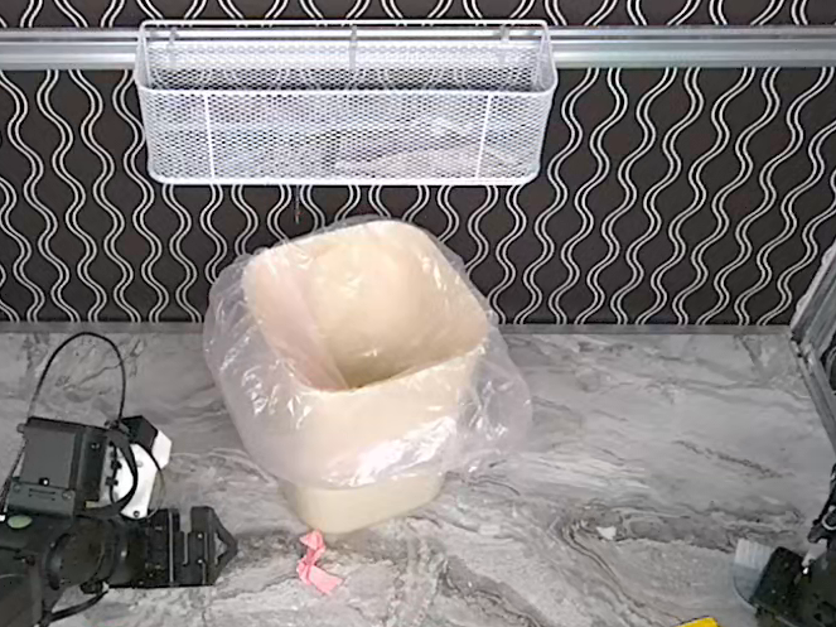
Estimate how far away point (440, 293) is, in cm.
92.8
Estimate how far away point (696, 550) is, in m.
1.023
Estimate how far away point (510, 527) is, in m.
1.043
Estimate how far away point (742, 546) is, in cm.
102.0
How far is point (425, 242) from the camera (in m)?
0.949
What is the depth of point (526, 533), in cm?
103.8
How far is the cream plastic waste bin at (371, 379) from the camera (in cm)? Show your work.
Actual size ≈ 20.0 cm
Edges: (261, 379), (481, 379)
Size in pixels = 481 − 261 = 220 px
Focal length ≈ 940 px
Distance from the camera = focal length × actual size / size in pixels = 940 × 20.0 / 220 = 85.5 cm
